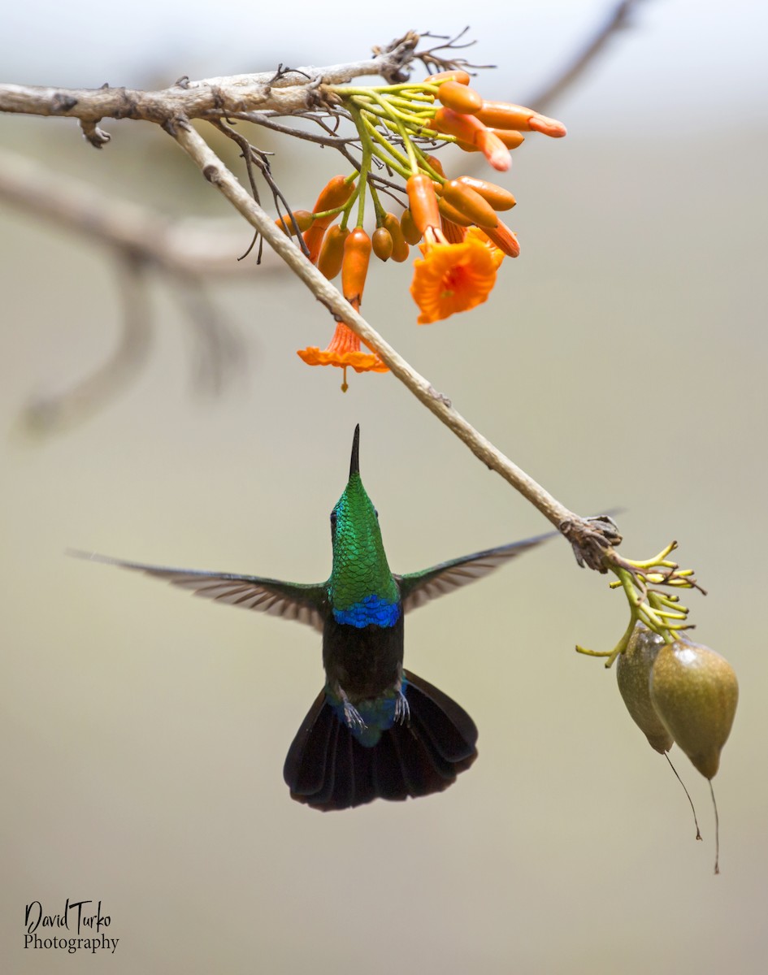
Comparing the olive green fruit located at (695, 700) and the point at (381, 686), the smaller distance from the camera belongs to the olive green fruit located at (695, 700).
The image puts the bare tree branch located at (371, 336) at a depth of 28cm.
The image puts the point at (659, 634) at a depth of 29cm.
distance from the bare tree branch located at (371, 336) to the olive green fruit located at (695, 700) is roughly 10cm
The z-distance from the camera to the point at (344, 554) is 39cm.
